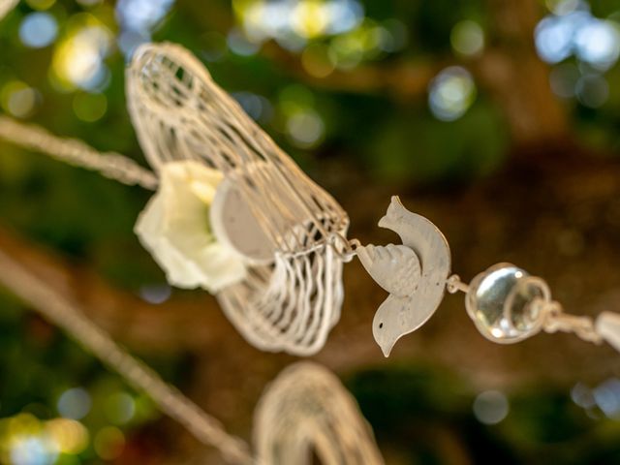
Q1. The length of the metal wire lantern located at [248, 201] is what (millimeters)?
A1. approx. 128 mm

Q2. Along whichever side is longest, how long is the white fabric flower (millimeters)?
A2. approx. 54 mm

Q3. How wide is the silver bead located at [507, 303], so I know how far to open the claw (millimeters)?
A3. approx. 25 mm

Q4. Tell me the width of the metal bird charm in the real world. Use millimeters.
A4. approx. 26 mm

